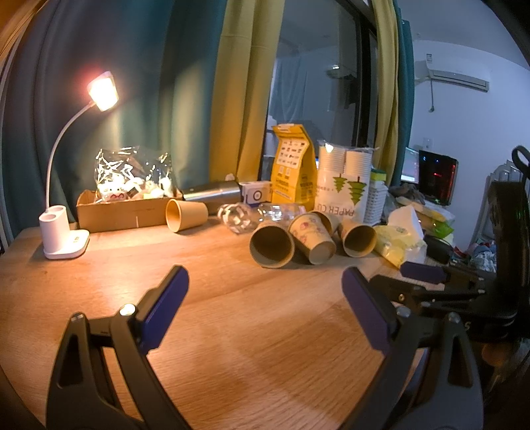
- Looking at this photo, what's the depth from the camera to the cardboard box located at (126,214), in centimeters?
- ~37.0 cm
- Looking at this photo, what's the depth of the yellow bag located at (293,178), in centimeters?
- ~54.8 cm
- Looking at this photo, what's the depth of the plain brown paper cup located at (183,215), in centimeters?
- ~39.5 cm
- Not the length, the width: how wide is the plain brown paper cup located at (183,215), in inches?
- ~2.2 in
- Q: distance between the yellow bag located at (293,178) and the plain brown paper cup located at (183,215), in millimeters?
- ~308 mm
